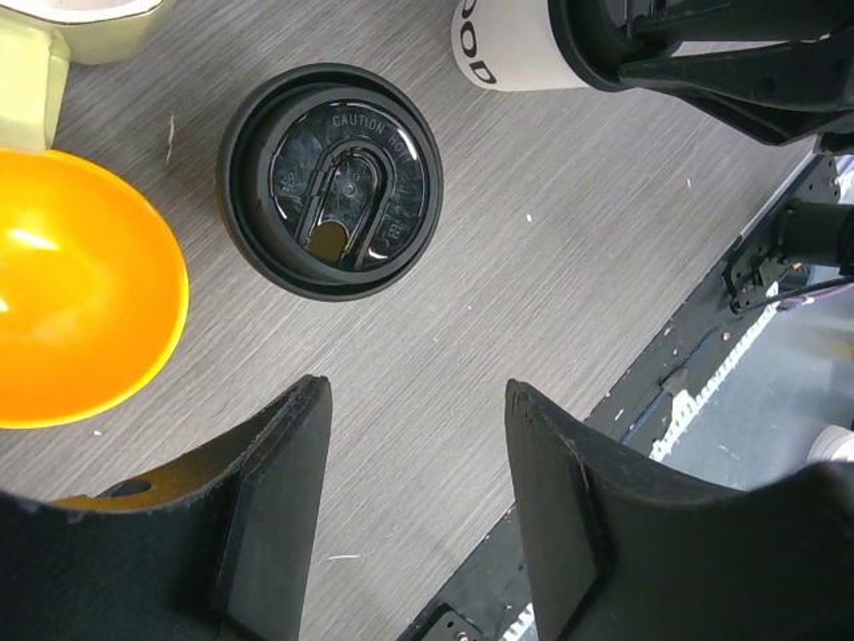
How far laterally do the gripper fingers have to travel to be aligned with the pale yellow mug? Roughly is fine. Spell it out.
eleven centimetres to the left
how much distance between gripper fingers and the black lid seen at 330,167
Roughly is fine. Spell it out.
nine centimetres
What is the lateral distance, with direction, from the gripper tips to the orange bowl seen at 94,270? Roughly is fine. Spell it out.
fifteen centimetres to the left
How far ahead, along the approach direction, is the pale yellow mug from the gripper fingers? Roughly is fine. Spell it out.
nine centimetres
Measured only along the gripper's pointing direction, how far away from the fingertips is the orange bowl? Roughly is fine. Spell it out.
nine centimetres
